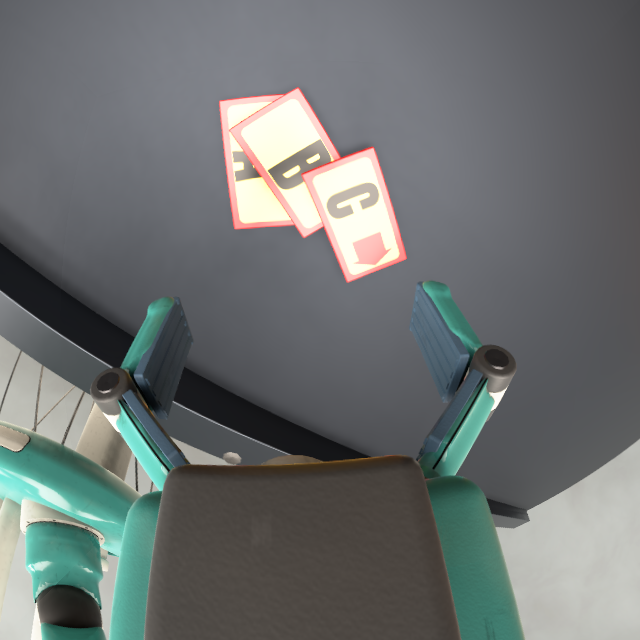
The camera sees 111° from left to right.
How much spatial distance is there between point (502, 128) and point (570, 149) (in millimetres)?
79

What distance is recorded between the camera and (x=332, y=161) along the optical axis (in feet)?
0.696

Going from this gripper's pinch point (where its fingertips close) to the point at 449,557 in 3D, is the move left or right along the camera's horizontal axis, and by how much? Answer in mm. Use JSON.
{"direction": "right", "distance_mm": 29}

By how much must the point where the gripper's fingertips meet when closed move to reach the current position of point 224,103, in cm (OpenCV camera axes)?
(-5.6, -14.3, 4.8)

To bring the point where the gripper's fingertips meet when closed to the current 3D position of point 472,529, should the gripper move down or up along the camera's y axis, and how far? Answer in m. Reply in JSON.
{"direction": "down", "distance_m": 0.039}

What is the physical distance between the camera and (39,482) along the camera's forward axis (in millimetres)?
316

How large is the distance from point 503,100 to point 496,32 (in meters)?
0.056

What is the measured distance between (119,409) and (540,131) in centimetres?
32.7

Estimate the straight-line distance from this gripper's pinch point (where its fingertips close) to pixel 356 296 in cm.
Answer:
16.5

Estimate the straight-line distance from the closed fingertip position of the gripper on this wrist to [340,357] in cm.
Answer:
21.2

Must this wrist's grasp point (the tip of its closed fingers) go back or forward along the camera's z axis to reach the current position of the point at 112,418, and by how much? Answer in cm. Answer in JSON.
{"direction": "back", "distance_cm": 4.8}

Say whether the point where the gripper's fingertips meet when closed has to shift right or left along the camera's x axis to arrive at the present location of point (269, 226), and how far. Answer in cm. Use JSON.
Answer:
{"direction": "left", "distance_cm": 3.0}

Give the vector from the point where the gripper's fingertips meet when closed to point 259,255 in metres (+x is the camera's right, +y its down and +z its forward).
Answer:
(-0.041, -0.049, 0.128)

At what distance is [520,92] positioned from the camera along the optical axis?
181 mm

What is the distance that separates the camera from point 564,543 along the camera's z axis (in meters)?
1.290

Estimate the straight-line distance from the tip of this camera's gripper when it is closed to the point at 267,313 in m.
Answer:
0.170

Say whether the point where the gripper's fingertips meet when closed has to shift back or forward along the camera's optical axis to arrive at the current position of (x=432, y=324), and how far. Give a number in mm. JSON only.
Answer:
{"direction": "back", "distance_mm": 20}

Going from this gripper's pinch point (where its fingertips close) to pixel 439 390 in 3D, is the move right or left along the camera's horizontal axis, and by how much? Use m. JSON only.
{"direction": "right", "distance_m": 0.052}

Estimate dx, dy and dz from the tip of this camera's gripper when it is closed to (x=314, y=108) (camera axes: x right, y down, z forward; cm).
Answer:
(0.5, -14.2, 5.9)

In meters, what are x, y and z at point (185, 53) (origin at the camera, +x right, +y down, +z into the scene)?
(-0.092, -0.182, 0.160)
